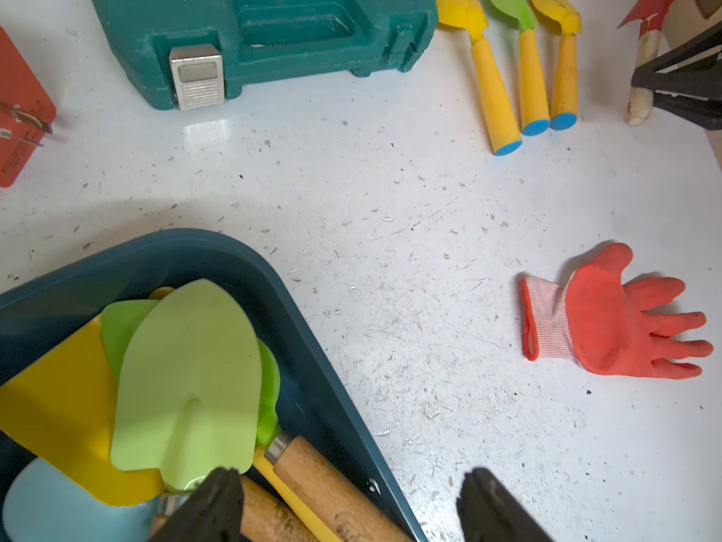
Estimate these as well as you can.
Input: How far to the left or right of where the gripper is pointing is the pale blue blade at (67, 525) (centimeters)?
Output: It comes to 14.1 centimeters left.
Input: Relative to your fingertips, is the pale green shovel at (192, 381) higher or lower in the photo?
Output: In the photo, the pale green shovel at (192, 381) appears higher than the fingertips.
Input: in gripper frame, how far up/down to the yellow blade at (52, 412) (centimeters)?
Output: The gripper's vertical error to the yellow blade at (52, 412), expressed in its own frame, is 2.6 centimeters down.
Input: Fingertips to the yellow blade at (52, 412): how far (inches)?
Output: The fingertips are 5.9 inches from the yellow blade at (52, 412).
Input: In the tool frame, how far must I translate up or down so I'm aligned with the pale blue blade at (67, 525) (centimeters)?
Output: For the arm to point straight at the pale blue blade at (67, 525), its up/down shift in the tool frame is 8.0 centimeters down.
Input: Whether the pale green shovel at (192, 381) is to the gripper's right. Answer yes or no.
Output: no
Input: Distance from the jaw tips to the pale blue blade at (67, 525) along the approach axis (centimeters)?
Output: 3.6 centimeters more.
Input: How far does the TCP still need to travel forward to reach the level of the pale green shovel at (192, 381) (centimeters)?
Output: About 7.9 centimeters, forward only.
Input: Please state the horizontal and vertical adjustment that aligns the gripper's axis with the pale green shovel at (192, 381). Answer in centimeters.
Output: The in-plane displacement from the gripper axis to the pale green shovel at (192, 381) amounts to 8.7 centimeters left and 3.2 centimeters down.
